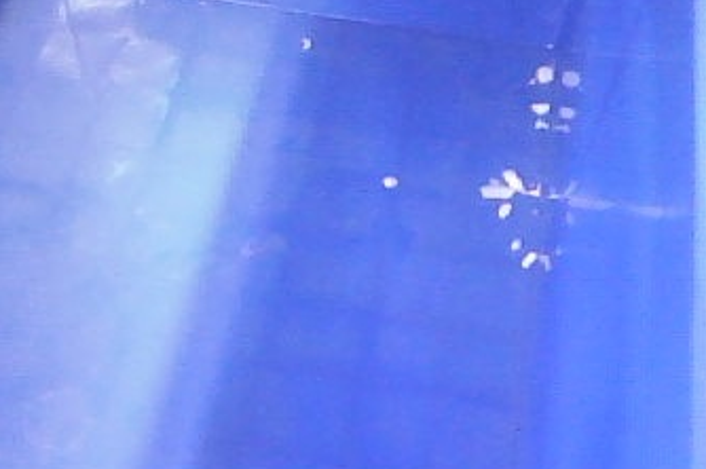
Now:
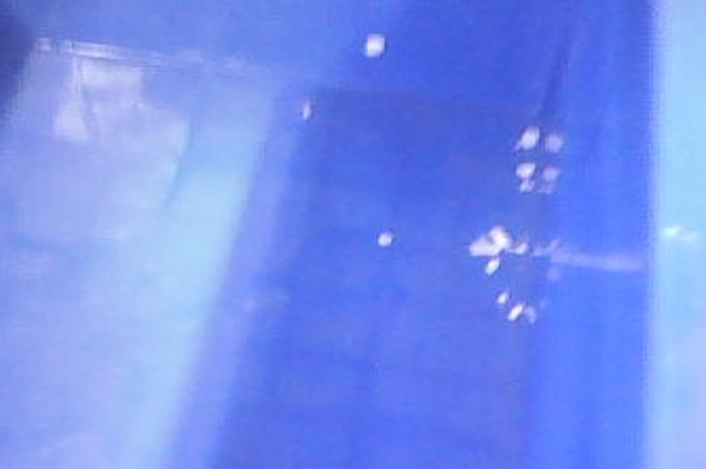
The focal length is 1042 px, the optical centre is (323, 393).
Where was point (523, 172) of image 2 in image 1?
[537, 110]
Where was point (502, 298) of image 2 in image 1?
[514, 245]
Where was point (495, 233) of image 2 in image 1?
[508, 175]
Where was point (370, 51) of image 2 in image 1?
out of view
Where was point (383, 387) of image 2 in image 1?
[388, 340]
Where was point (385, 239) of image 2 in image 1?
[390, 182]
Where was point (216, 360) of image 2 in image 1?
[210, 310]
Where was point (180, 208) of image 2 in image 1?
[172, 147]
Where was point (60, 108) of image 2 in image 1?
[45, 40]
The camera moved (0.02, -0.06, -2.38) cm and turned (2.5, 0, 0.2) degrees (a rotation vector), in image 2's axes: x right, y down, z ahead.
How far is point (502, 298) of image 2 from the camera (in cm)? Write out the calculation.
Match in image 1: (514, 245)
Lens distortion: small
Without the rotation = (514, 245) rotated by (-2.5, 0, -0.2) degrees = (513, 290)
Disparity in x = 513 - 502 = 11 px
Pixels from centre = 513 - 323 = 190 px
Depth = (focal length * move right - pixels from centre * move ahead) / disparity = (1042 * 0.02 - 190 * (-2.38)) / 11 = (20.84 - (-452.2)) / 11 = 473.04 / 11 = 43.0 cm
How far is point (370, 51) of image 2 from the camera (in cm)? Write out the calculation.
Match in image 1: out of view, so can't triangulate
Estimated depth ≈ 48.2 cm
